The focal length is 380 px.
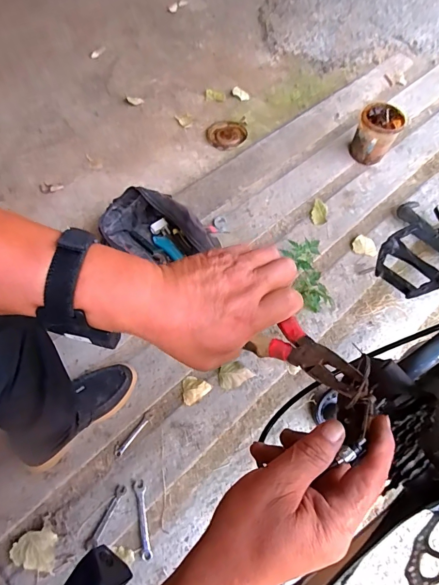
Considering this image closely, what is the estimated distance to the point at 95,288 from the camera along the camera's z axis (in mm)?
282

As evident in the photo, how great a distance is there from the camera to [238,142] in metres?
1.262

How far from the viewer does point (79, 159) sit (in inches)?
47.68

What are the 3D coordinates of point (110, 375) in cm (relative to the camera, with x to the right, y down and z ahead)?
(-22.8, 17.5, 78.2)

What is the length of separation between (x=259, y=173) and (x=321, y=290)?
1.530 ft

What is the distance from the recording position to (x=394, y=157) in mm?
1263

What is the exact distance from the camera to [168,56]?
58.07 inches

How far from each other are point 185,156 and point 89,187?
1.029 ft

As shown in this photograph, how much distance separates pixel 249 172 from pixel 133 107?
0.480m

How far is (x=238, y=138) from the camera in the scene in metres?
1.267

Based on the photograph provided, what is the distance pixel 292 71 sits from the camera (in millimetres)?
1467

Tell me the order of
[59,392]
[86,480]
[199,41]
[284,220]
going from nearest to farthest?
[59,392] → [86,480] → [284,220] → [199,41]

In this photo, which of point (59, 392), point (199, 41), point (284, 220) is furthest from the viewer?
point (199, 41)

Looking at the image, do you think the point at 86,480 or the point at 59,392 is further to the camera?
the point at 86,480

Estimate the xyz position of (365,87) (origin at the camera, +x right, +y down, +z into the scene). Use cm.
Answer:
(51.0, -71.2, 142.2)

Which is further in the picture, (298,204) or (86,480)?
(298,204)

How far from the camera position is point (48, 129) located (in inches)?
50.87

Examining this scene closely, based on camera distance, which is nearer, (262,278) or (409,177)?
(262,278)

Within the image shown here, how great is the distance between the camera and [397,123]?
3.766 ft

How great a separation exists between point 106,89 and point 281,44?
67.8 centimetres

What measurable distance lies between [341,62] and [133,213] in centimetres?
103.5

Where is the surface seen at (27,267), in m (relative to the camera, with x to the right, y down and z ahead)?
(-0.135, -0.017, 0.268)

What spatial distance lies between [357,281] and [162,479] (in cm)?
68.8
